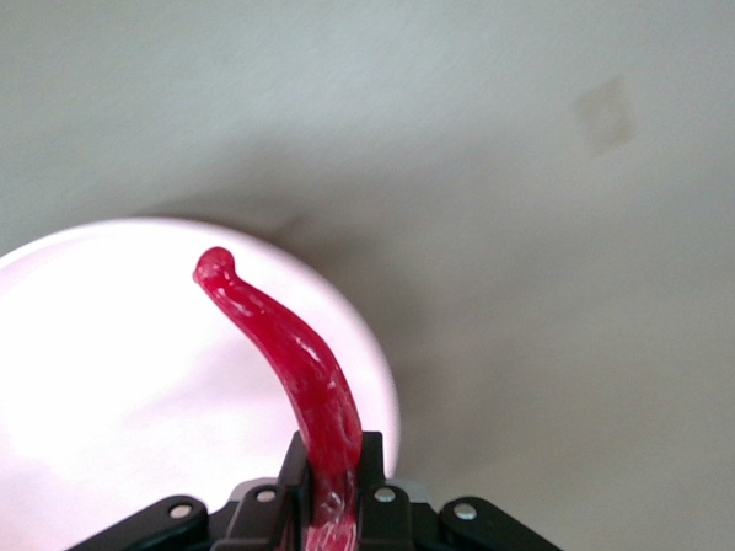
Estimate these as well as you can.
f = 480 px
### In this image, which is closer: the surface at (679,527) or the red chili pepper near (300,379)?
red chili pepper near (300,379)

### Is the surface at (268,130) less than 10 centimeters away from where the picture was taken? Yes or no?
no

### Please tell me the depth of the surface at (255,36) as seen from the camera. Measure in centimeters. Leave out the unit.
19.1

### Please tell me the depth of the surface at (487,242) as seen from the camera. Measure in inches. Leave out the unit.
8.8

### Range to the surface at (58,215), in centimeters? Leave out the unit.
19.9

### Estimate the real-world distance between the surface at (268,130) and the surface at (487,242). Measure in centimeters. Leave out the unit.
11.0

